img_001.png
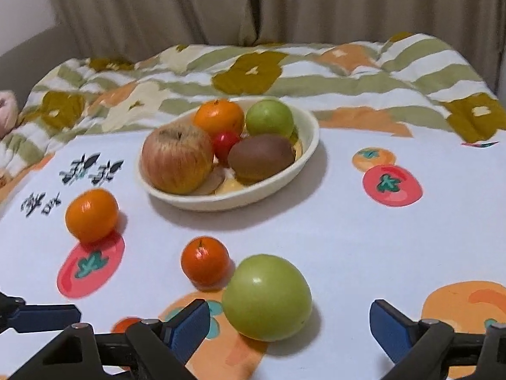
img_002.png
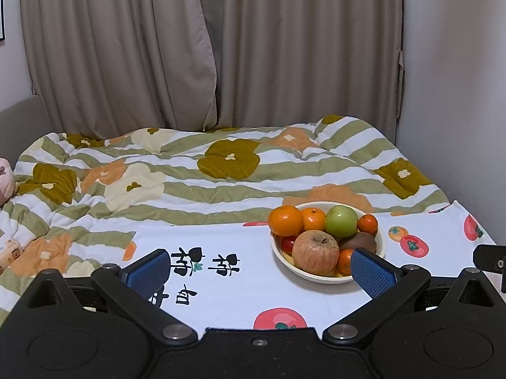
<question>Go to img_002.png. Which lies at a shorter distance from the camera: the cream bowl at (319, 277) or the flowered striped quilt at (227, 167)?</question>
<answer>Of the cream bowl at (319, 277) and the flowered striped quilt at (227, 167), the lower depth value goes to the cream bowl.</answer>
